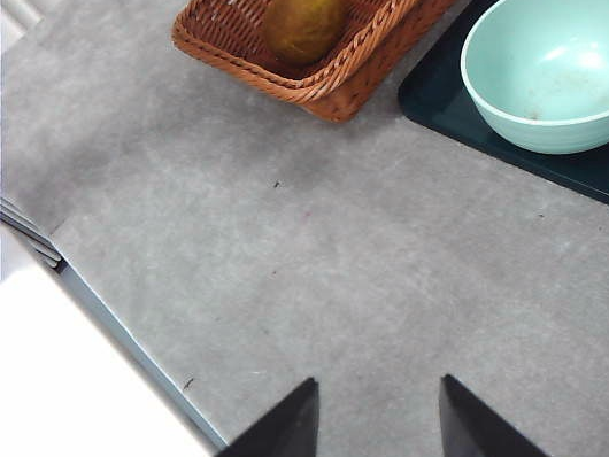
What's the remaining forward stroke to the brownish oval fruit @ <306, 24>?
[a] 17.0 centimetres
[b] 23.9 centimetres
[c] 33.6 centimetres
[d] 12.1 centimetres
[c]
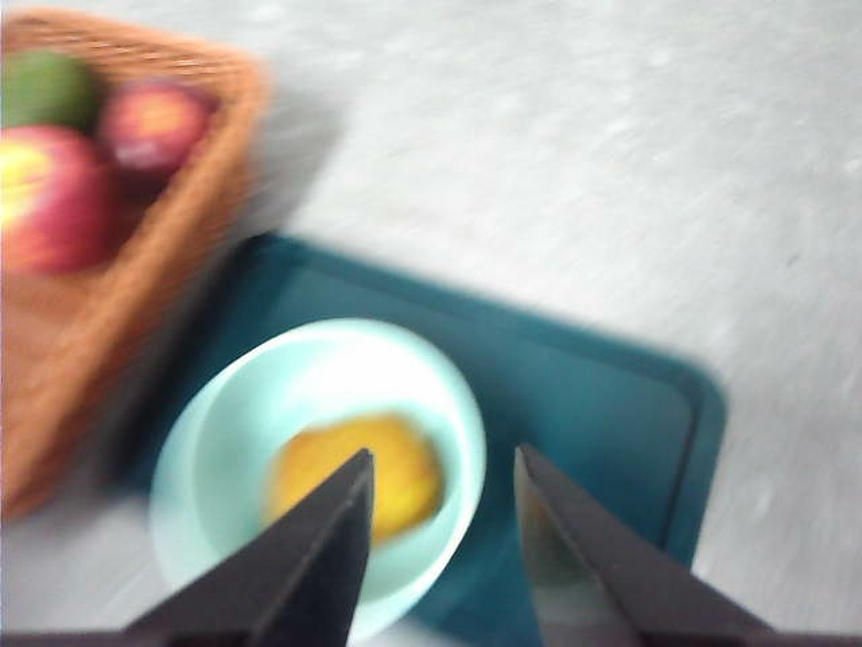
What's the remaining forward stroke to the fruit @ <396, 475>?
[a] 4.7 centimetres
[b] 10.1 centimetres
[b]
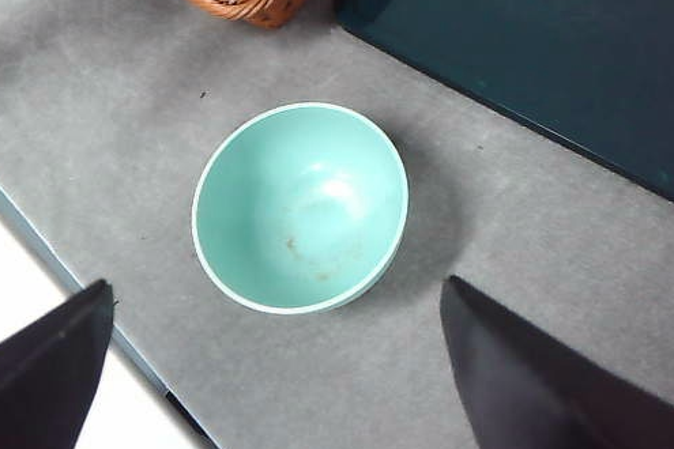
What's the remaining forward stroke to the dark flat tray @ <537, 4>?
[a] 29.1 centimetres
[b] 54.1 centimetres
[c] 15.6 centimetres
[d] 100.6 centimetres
[a]
